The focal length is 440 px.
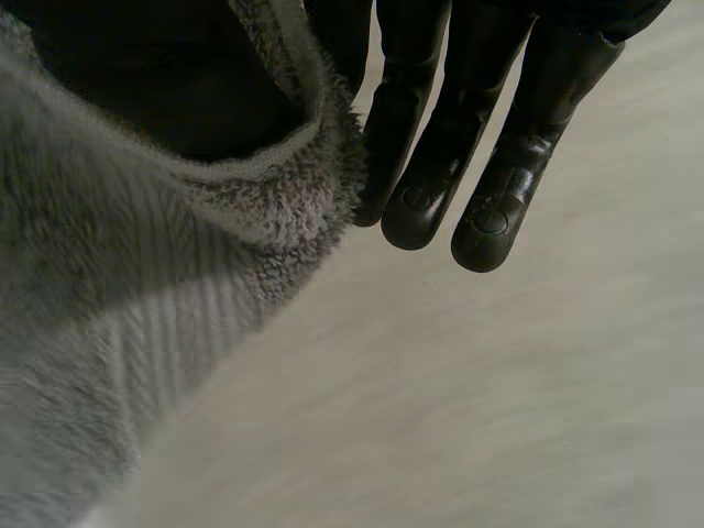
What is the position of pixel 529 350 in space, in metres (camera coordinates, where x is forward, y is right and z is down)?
(0.579, 0.244, 0.121)

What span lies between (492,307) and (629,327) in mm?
201

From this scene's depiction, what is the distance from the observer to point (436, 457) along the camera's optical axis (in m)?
0.562

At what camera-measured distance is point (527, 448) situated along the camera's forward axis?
22.64 inches

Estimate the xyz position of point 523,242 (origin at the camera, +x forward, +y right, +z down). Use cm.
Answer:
(58.1, 23.5, -2.4)

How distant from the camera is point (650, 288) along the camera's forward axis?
599 mm

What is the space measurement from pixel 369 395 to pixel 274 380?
0.122 m

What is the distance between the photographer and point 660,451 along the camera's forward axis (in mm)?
595

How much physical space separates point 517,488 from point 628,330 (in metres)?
0.264

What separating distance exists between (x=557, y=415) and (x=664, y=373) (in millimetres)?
168

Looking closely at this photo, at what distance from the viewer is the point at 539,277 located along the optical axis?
1.916 feet

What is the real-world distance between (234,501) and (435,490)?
255mm

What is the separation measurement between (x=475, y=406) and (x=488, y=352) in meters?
0.073

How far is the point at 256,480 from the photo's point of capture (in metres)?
0.537

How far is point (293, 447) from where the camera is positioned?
54.3 cm

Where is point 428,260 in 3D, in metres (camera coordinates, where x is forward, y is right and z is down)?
(0.572, 0.106, 0.000)

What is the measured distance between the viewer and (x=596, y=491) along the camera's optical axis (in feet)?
1.914

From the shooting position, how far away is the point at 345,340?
55.6 centimetres
